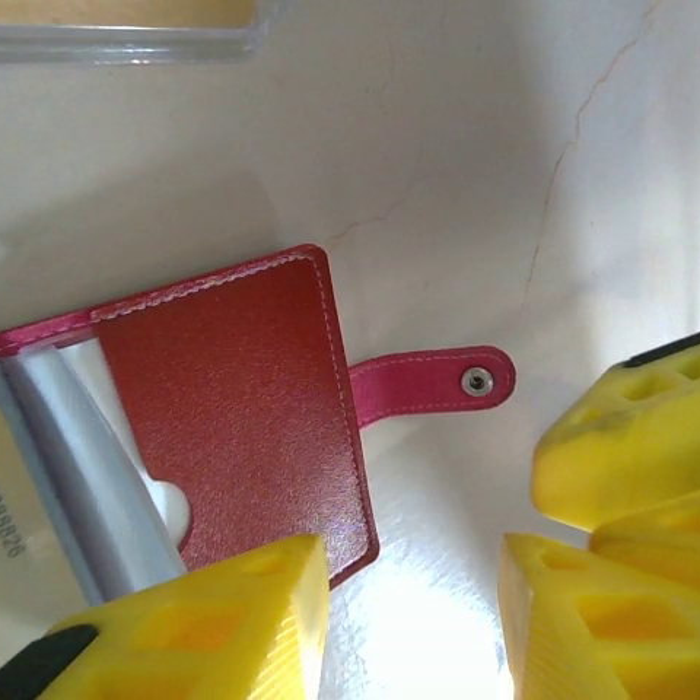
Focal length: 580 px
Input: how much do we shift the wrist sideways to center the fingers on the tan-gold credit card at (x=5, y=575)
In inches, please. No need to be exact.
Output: 3 left
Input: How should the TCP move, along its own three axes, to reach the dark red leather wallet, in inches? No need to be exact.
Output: 2 left, 0 up and 2 forward
